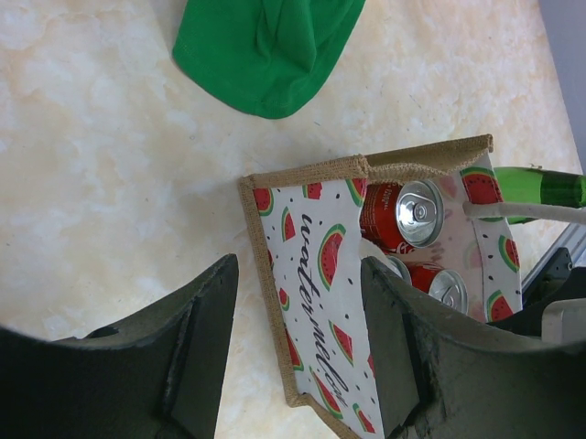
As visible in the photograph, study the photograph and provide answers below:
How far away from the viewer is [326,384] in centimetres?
28.7

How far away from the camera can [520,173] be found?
37.6cm

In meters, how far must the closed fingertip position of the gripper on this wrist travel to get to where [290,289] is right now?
0.14

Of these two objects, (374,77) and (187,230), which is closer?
(187,230)

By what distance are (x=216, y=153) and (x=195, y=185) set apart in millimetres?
34

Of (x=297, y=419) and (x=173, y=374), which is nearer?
(x=173, y=374)

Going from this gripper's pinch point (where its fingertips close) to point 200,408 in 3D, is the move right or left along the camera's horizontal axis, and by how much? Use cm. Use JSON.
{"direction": "left", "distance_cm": 2.7}

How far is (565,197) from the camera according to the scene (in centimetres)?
35.3

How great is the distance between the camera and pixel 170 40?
0.29 m

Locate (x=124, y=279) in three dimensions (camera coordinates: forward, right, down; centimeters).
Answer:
(27.0, -13.2, 4.5)

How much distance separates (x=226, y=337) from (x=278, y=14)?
0.23 meters

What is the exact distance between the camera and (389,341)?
0.10 meters

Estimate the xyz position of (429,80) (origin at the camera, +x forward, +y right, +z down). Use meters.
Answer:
(0.451, 0.168, -0.178)

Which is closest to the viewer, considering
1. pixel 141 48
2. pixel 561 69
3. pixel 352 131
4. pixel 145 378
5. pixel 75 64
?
pixel 145 378

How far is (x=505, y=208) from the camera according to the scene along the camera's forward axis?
10.18 inches

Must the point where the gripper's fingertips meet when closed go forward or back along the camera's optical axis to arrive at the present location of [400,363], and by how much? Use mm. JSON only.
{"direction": "back", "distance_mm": 58}

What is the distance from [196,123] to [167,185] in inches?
2.27

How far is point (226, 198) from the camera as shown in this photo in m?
0.31

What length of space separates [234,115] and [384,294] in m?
0.25

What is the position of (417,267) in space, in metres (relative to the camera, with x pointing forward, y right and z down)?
(0.295, 0.099, 0.039)

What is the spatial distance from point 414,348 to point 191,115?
272 millimetres

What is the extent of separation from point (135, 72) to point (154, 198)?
3.90 inches

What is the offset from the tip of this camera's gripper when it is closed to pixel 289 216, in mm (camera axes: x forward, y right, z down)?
(121, -7, -22)

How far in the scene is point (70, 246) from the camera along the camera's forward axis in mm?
252

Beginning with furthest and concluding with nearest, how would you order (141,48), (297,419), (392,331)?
(297,419), (141,48), (392,331)

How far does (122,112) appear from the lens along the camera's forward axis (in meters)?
0.27
